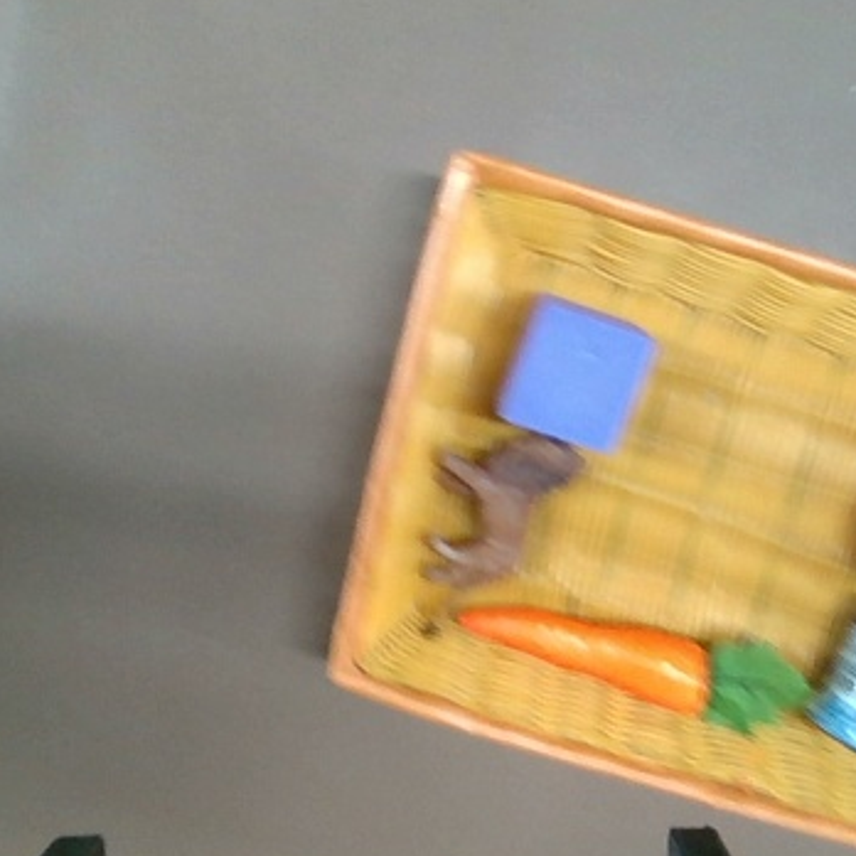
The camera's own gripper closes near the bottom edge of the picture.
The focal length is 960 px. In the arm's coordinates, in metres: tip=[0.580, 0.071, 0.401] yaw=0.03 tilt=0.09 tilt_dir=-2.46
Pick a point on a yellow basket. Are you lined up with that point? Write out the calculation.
Yellow basket: at (808, 370)
Spot straight below the gripper: (478, 493)
Gap right in the image: about 0.182 m
Gap up in the image: about 0.065 m
Image right, in the arm's axes = (cos(yaw), sin(yaw)) = (cos(0.03), sin(0.03)) = (1.000, 0.030)
Image up, in the arm's axes = (-sin(yaw), cos(yaw)) = (-0.030, 1.000)
Move = gap right * image right + gap up * image up = 0.182 * (1.000, 0.030) + 0.065 * (-0.030, 1.000) = (0.180, 0.070) m
Goal = tip + move = (0.580, 0.071) + (0.180, 0.070) = (0.760, 0.141) m
Distance to move = sqrt(0.180^2 + 0.070^2) = 0.193 m
Lined up (within 0.02 m)? 0.193 >= 0.02, so no
